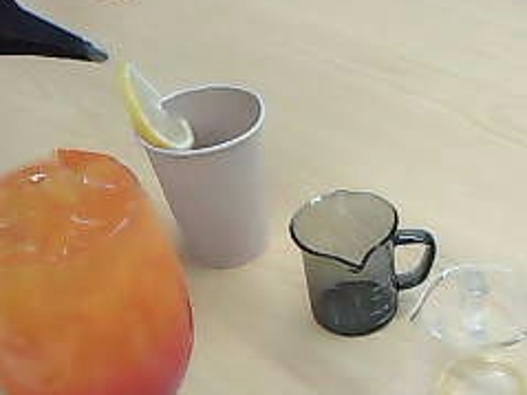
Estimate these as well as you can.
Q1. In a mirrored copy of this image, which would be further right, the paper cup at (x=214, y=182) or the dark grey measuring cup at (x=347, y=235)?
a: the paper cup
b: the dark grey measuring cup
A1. a

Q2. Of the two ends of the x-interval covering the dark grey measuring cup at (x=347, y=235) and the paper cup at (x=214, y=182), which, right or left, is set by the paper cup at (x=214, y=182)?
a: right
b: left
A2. b

